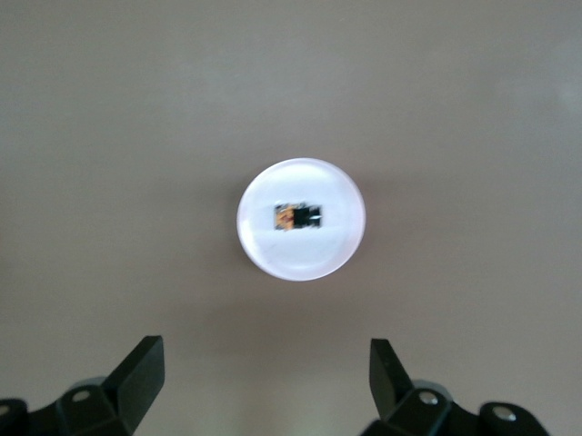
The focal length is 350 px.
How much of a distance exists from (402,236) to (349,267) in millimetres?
95

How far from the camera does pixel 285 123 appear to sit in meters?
0.50

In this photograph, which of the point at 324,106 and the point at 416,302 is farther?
the point at 416,302

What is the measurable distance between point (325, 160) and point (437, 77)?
0.644ft

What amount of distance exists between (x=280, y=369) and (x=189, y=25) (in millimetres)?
543

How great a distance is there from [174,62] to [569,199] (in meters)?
0.63

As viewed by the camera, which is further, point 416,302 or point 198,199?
point 416,302

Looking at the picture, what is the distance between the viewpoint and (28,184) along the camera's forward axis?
0.51 metres

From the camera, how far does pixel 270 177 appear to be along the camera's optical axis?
51.7cm

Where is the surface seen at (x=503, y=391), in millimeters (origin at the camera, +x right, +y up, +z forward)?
(376, -307, 623)

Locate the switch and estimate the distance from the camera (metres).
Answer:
(297, 216), 0.526 metres

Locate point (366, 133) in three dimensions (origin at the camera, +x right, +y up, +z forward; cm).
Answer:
(10.7, 12.5, 51.0)

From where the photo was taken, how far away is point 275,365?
59.4 cm

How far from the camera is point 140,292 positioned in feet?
1.82

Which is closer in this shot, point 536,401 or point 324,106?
point 324,106

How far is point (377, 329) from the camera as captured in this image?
23.06 inches

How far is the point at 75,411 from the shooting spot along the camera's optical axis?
0.10 metres

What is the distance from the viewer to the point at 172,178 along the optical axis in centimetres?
51.5
